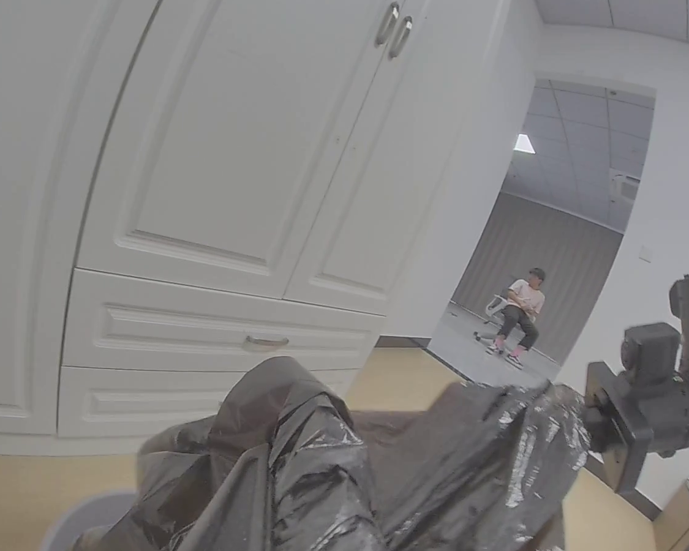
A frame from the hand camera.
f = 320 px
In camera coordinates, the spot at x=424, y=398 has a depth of 167 centimetres.
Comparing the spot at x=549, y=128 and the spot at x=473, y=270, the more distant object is the spot at x=473, y=270.
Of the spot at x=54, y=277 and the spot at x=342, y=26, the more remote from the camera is the spot at x=342, y=26.
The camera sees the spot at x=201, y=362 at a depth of 58 centimetres.
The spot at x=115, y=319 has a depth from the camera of 43 centimetres.
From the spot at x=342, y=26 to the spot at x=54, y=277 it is 64 centimetres.
